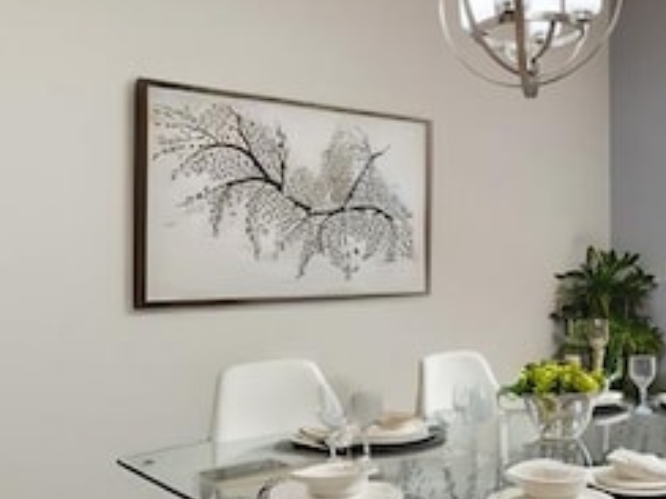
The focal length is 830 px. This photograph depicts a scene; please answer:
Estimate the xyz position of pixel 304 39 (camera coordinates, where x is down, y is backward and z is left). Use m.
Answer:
(-0.84, -3.35, 0.10)

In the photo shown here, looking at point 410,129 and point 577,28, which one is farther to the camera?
point 410,129

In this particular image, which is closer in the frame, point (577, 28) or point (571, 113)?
point (577, 28)

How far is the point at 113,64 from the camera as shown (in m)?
2.87

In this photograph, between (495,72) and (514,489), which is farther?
(495,72)

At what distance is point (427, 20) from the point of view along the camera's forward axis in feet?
12.4

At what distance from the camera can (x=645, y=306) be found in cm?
441

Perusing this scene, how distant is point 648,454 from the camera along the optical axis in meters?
2.08

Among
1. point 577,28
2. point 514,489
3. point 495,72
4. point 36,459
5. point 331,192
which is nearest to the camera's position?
point 514,489

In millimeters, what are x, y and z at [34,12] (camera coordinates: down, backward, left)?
(-736, -2723, 912)

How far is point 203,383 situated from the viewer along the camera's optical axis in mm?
3035

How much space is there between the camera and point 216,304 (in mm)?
3069

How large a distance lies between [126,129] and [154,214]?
11.7 inches

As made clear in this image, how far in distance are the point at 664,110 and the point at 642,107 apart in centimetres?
15

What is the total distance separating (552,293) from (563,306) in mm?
107

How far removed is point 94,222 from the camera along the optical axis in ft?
9.24

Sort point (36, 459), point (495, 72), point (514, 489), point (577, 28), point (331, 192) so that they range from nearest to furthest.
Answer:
point (514, 489), point (577, 28), point (36, 459), point (331, 192), point (495, 72)

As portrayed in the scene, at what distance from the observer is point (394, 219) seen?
357 centimetres

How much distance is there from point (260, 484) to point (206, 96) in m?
1.55

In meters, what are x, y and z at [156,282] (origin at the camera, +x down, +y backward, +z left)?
(0.11, -2.92, 0.59)

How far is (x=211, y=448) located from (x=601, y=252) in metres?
2.89

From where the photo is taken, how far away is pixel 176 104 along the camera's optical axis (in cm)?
297

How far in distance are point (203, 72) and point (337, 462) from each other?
1.66 meters
